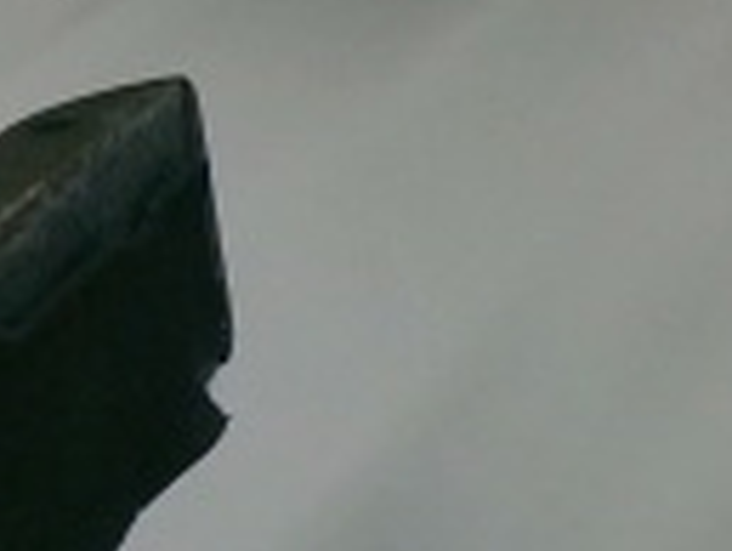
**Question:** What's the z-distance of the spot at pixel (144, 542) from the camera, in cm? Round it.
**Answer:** 19 centimeters or so.

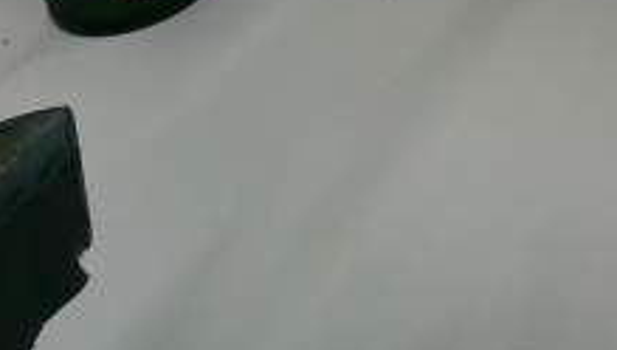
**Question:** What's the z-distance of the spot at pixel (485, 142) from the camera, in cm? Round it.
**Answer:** 19 centimeters or so.

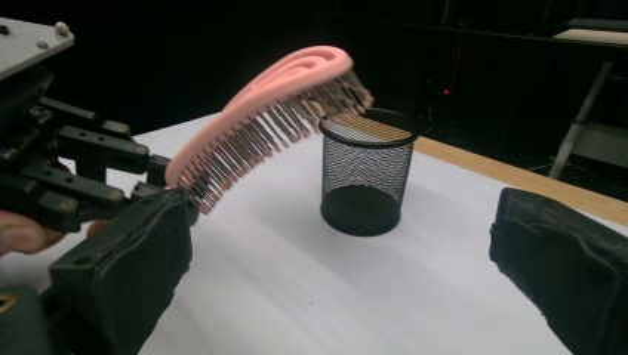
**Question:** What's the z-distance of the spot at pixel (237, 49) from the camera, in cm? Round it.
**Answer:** 126 centimeters or so.

